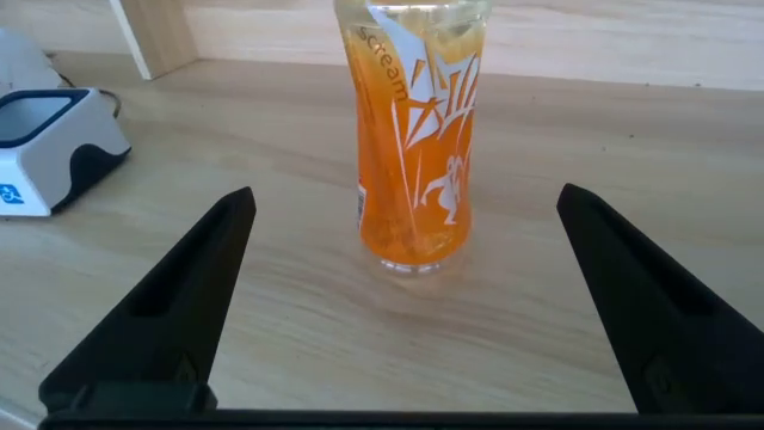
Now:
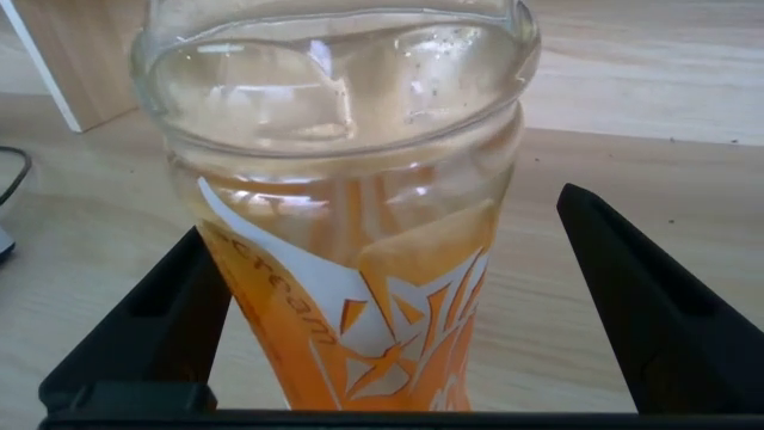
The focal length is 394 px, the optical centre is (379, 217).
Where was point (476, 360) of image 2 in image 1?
[477, 211]
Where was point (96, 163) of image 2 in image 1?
[171, 100]
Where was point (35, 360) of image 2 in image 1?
[166, 211]
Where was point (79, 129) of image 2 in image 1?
[149, 77]
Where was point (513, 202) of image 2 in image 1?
[512, 125]
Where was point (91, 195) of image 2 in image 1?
[174, 121]
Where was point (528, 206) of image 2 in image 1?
[523, 127]
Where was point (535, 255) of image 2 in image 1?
[525, 156]
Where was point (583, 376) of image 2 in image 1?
[551, 220]
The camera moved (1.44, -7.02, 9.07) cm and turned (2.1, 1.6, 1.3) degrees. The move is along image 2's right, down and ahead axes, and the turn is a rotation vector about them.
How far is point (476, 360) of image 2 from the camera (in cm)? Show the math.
Same point in image 1: (477, 211)
Lens distortion: small
Without the rotation = (477, 211) rotated by (-2.1, -1.6, -1.3) degrees = (465, 223)
Shift in y = 223 - 360 = -137 px
Pixels from centre = 223 - 217 = 6 px
Depth = (focal length * move down - pixels from centre * move ahead) / shift = (394 * (-7.02) - 6 * 9.07) / (-137) = (-2765.88 - 54.42) / (-137) = -2820.3 / (-137) = 20.6 cm
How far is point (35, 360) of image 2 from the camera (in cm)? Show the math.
Same point in image 1: (166, 211)
Lens distortion: small
Without the rotation = (166, 211) rotated by (-2.1, -1.6, -1.3) degrees = (152, 231)
Shift in y = 231 - 360 = -129 px
Pixels from centre = 231 - 217 = 14 px
Depth = (focal length * move down - pixels from centre * move ahead) / shift = (394 * (-7.02) - 14 * 9.07) / (-129) = (-2765.88 - 126.98) / (-129) = -2892.86 / (-129) = 22.4 cm
